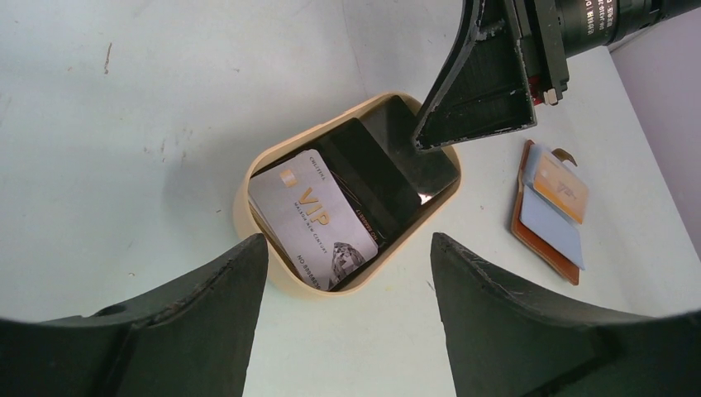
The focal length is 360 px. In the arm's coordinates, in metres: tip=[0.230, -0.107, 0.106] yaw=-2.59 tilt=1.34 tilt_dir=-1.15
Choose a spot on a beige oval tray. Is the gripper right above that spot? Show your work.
Beige oval tray: pixel (283, 277)
Spot straight below the gripper: (294, 273)
Error right in the picture ≈ -0.003 m
Error up in the picture ≈ -0.001 m
Picture right, in the arm's axes = (cos(yaw), sin(yaw)) = (cos(-2.59), sin(-2.59)) = (-0.852, -0.524)
Picture up, in the arm's axes = (-sin(yaw), cos(yaw)) = (0.524, -0.852)
Move = error right × picture right + error up × picture up = -0.003 × (-0.852, -0.524) + (-0.001) × (0.524, -0.852) = (0.002, 0.002) m
Target = tip + move = (0.230, -0.107) + (0.002, 0.002) = (0.232, -0.105) m
Length of the move = √(0.002² + 0.002²) = 0.003 m
Lined up (within 0.02 m)? 0.003 < 0.02, so yes
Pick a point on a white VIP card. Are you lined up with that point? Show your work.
White VIP card: pixel (305, 211)
Spot straight below the gripper: (294, 273)
Error right in the picture ≈ 0.010 m
Error up in the picture ≈ 0.044 m
Picture right, in the arm's axes = (cos(yaw), sin(yaw)) = (cos(-2.59), sin(-2.59)) = (-0.852, -0.524)
Picture up, in the arm's axes = (-sin(yaw), cos(yaw)) = (0.524, -0.852)
Move = error right × picture right + error up × picture up = 0.010 × (-0.852, -0.524) + 0.044 × (0.524, -0.852) = (0.015, -0.043) m
Target = tip + move = (0.230, -0.107) + (0.015, -0.043) = (0.245, -0.150) m
Length of the move = √(0.015² + (-0.043)²) = 0.046 m
Lined up (within 0.02 m)? 0.046 ≥ 0.02, so no
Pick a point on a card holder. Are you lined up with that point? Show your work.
Card holder: pixel (560, 264)
Spot straight below the gripper: (294, 273)
Error right in the picture ≈ 0.304 m
Error up in the picture ≈ 0.047 m
Picture right, in the arm's axes = (cos(yaw), sin(yaw)) = (cos(-2.59), sin(-2.59)) = (-0.852, -0.524)
Picture up, in the arm's axes = (-sin(yaw), cos(yaw)) = (0.524, -0.852)
Move = error right × picture right + error up × picture up = 0.304 × (-0.852, -0.524) + 0.047 × (0.524, -0.852) = (-0.234, -0.199) m
Target = tip + move = (0.230, -0.107) + (-0.234, -0.199) = (-0.004, -0.306) m
Length of the move = √((-0.234)² + (-0.199)²) = 0.307 m
Lined up (within 0.02 m)? 0.307 ≥ 0.02, so no
